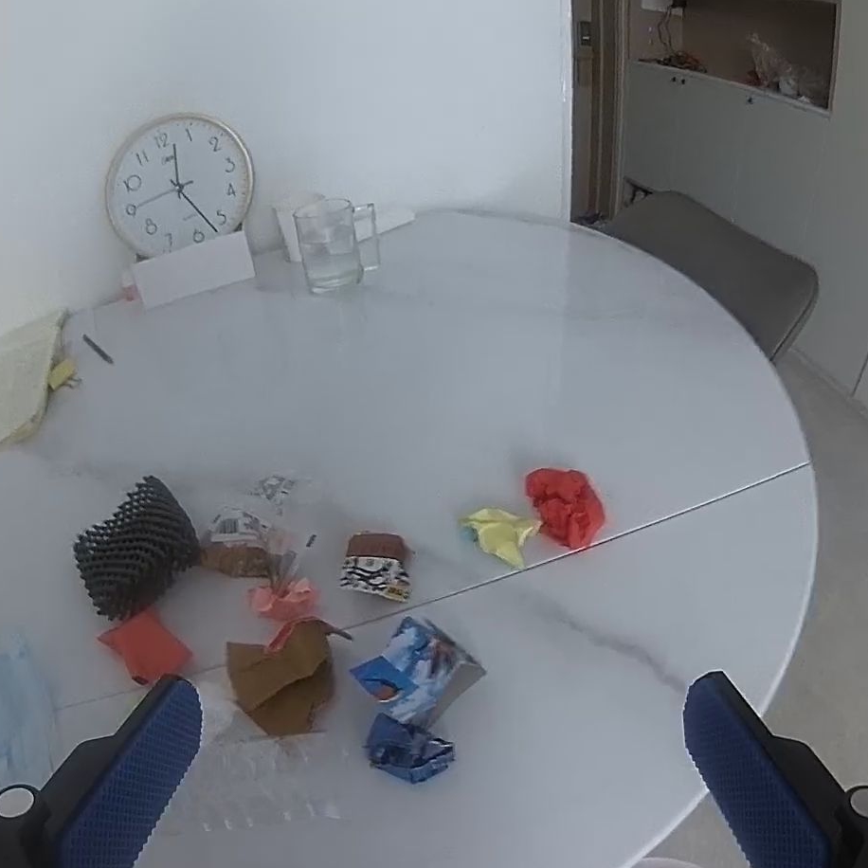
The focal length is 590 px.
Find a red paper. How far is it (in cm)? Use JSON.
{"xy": [566, 500], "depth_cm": 44.2}
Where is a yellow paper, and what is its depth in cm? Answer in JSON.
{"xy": [497, 530], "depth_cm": 44.5}
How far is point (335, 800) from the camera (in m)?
0.329
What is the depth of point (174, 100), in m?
0.683
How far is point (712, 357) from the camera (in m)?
0.625
